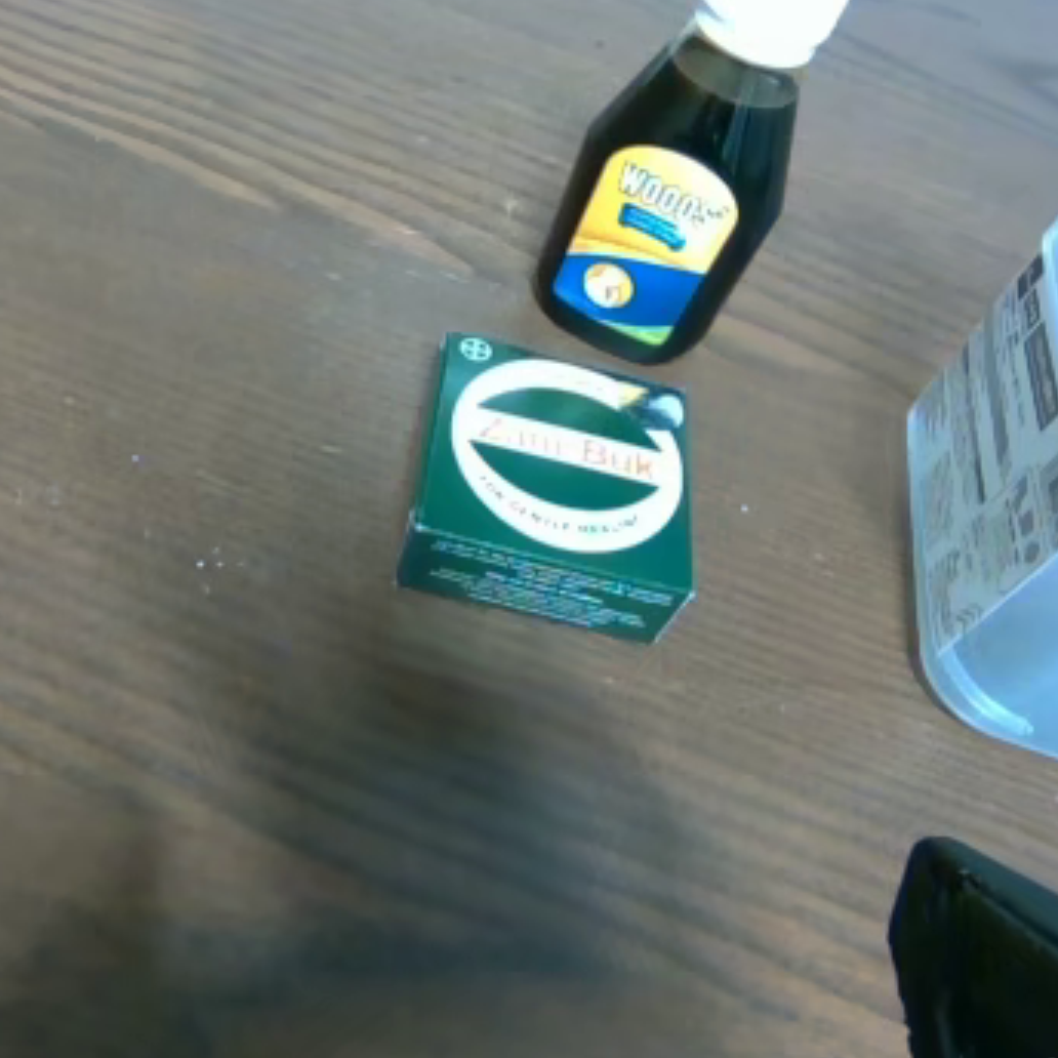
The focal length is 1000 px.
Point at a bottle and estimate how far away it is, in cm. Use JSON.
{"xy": [668, 213], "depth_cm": 25.3}
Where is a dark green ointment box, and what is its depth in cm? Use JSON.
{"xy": [552, 515], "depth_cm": 22.4}
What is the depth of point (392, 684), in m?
0.221
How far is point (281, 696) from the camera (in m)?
0.215
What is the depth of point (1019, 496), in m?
0.219
